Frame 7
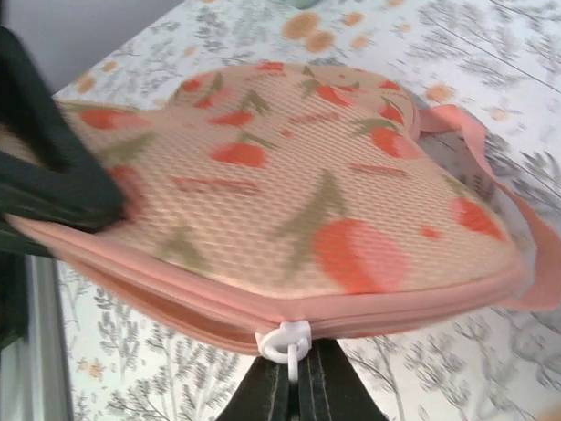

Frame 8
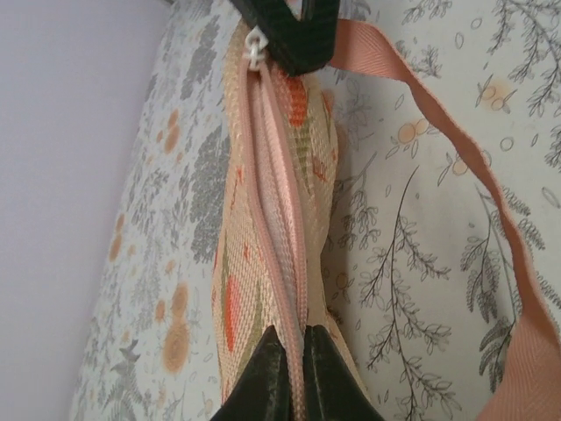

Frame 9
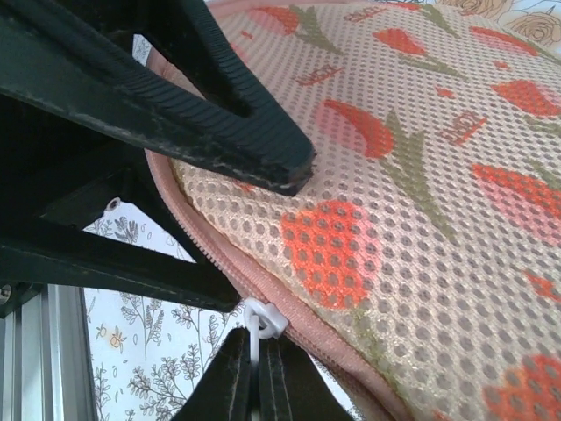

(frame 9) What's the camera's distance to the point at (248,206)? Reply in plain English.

The range from the camera to the point at (248,206) is 3.2 inches.

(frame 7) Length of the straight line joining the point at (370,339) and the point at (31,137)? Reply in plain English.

In the real scene, the point at (370,339) and the point at (31,137) are separated by 7.8 inches, point to point.

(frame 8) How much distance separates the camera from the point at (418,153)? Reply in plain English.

Seen from the camera, the point at (418,153) lies at a depth of 8.2 inches.

